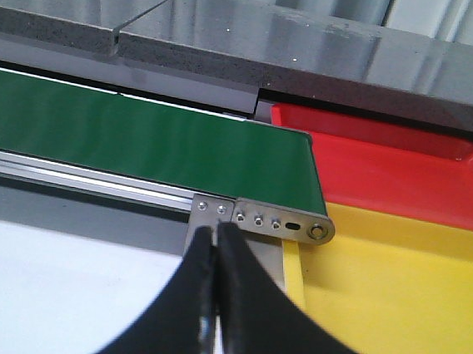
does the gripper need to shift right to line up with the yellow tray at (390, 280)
Yes.
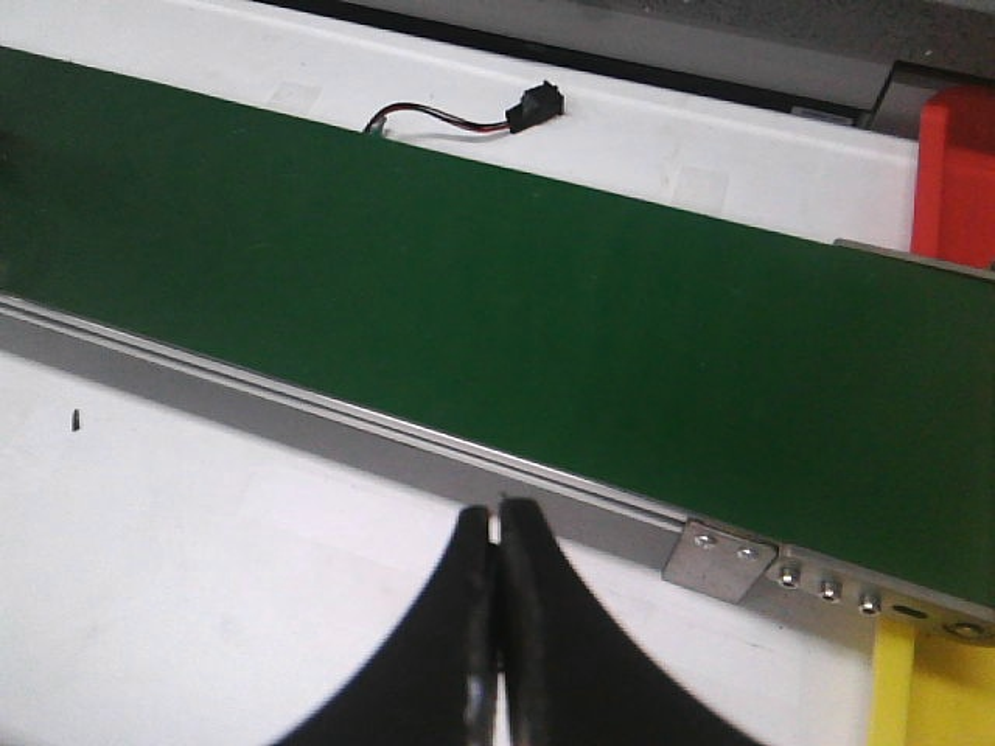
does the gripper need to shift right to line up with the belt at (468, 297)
No.
